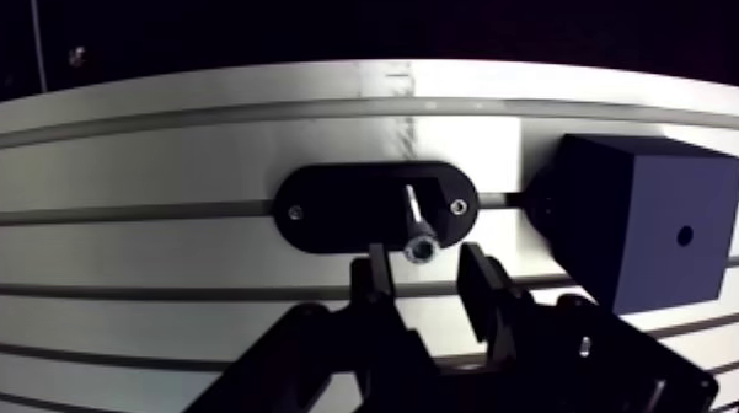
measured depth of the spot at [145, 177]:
23.4 centimetres
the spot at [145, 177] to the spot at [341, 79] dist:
11.7 centimetres
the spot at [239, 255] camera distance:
24.8 centimetres
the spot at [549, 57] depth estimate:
23.1 centimetres
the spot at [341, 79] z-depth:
22.7 centimetres
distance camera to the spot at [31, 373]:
26.5 centimetres
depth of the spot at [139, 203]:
23.7 centimetres
